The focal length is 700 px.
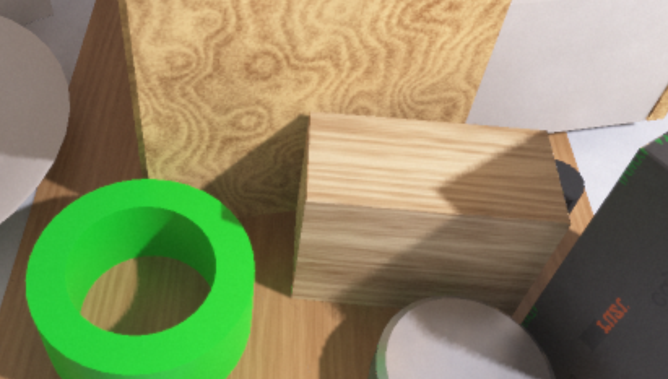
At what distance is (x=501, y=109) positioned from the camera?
17.92 inches

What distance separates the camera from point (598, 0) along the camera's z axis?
1.322 feet

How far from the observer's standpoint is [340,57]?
0.349 meters

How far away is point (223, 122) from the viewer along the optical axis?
0.363 m

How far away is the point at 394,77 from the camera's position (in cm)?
37.0

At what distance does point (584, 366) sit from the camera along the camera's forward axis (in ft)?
1.183

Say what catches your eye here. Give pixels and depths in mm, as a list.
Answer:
- block [423, 212]: 337 mm

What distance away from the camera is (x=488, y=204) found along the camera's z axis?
343 mm

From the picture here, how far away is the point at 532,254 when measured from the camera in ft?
1.187
